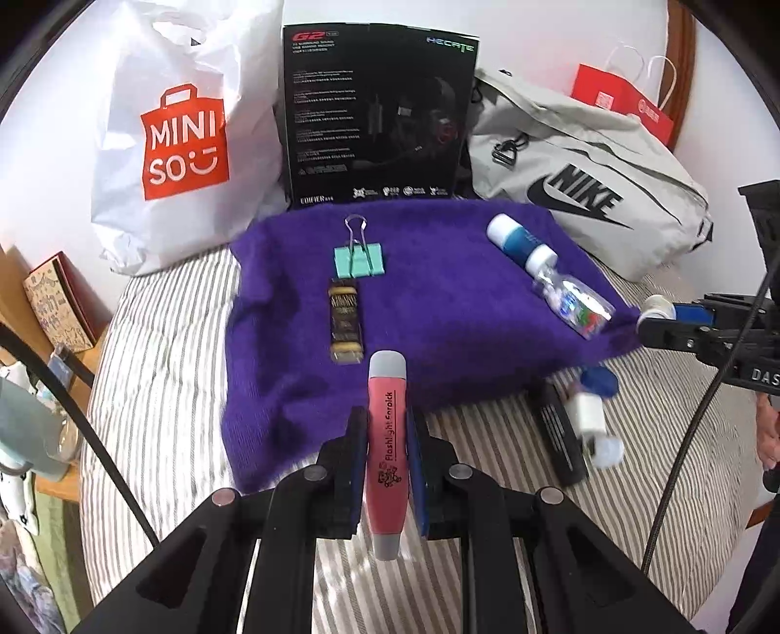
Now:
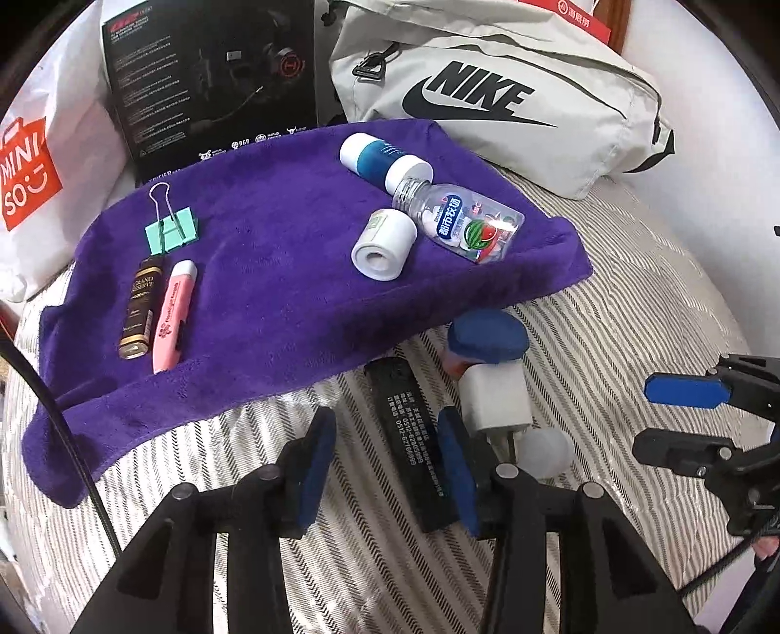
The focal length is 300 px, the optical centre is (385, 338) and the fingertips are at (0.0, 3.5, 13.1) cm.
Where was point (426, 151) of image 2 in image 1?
[549, 240]
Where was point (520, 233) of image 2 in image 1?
[611, 319]
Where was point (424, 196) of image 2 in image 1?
[554, 281]
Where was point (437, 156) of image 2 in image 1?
[554, 243]
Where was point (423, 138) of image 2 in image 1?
[541, 225]
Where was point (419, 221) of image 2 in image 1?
[547, 297]
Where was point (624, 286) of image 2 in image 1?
[664, 355]
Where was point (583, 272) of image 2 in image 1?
[641, 343]
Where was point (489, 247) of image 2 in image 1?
[590, 325]
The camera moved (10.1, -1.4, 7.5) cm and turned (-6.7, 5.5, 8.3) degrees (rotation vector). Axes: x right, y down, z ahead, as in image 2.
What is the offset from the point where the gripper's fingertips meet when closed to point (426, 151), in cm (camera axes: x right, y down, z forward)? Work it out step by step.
Match in image 1: (549, 240)
Lens distortion: too large to triangulate
Depth ≈ 23.5 cm
Right of the camera ≈ 3.8 cm
Down from the camera ≈ -17.1 cm
From the fingertips = (right, down, depth) - fingertips = (3.8, -17.1, 23.5) - (0.0, 3.5, 13.1) = (3.8, -20.6, 10.4) cm
Would the fingertips close on that exact spot? no
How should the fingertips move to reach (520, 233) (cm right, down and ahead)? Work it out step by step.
Match in image 1: (611, 319)
Lens distortion: too large to triangulate
Depth ≈ 17.2 cm
Right of the camera ≈ 8.8 cm
Down from the camera ≈ -6.8 cm
From the fingertips = (right, down, depth) - fingertips = (8.8, -6.8, 17.2) - (0.0, 3.5, 13.1) = (8.8, -10.3, 4.1) cm
Would the fingertips close on that exact spot? no
